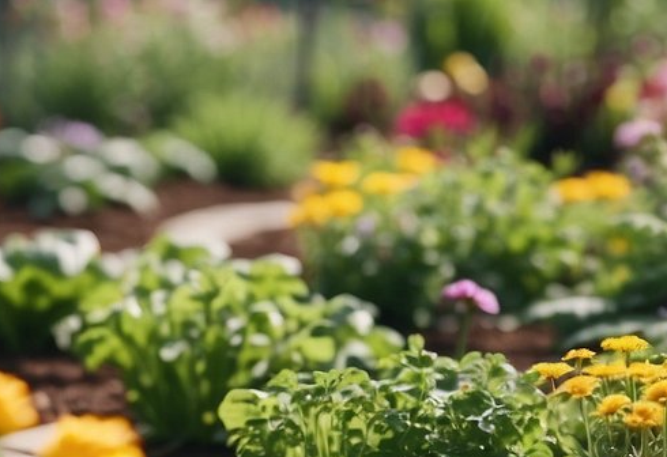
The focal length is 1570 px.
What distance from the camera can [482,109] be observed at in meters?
10.1

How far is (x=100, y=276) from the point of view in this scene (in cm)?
578

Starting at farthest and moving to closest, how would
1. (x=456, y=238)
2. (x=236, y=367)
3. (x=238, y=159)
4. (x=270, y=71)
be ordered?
(x=270, y=71) > (x=238, y=159) > (x=456, y=238) > (x=236, y=367)

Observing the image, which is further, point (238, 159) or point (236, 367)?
point (238, 159)

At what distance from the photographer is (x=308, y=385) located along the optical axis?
370 centimetres

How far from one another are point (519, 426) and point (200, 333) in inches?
53.3

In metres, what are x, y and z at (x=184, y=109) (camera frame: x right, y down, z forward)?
(-1.10, -0.88, 11.68)

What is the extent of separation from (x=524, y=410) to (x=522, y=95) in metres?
6.73

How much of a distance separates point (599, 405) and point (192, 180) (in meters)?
6.84

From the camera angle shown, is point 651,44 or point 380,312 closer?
point 380,312

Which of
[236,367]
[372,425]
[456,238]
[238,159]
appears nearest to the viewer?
[372,425]

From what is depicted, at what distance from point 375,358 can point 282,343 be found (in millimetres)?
302

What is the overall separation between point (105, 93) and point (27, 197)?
2.33 m

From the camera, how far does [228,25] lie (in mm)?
12897

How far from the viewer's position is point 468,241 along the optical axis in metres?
6.10

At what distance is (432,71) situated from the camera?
13.8m

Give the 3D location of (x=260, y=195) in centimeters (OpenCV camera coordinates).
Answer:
(-48, -22, 1029)

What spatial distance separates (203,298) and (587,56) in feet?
24.0

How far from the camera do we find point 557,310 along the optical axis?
548 cm

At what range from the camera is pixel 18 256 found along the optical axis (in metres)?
5.76

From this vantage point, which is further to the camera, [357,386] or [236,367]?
[236,367]

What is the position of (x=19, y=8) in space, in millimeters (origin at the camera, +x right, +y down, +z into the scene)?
(-2264, -1584, 11364)

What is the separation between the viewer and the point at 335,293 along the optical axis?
6.07 meters
